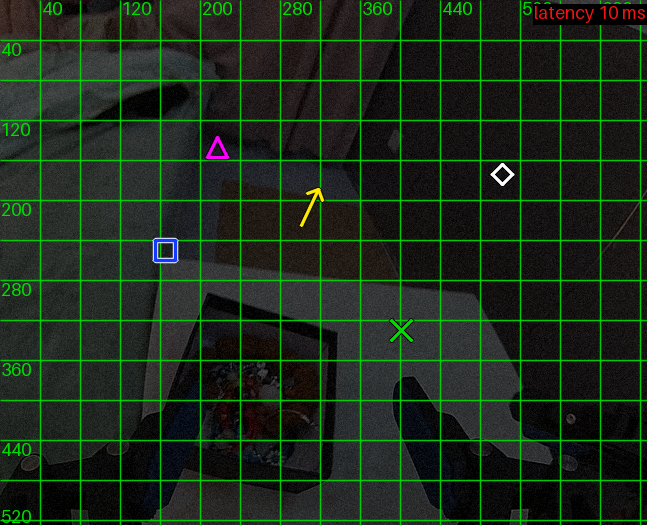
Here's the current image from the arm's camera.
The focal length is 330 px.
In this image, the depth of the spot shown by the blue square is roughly 36.9 centimeters.
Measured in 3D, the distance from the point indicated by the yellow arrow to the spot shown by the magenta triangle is 57.4 centimeters.
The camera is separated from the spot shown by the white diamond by 83.1 centimeters.
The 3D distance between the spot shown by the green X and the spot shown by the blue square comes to 29.9 centimeters.
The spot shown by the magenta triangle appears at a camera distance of 156.5 centimeters.
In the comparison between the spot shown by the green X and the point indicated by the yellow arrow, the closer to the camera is the spot shown by the green X.
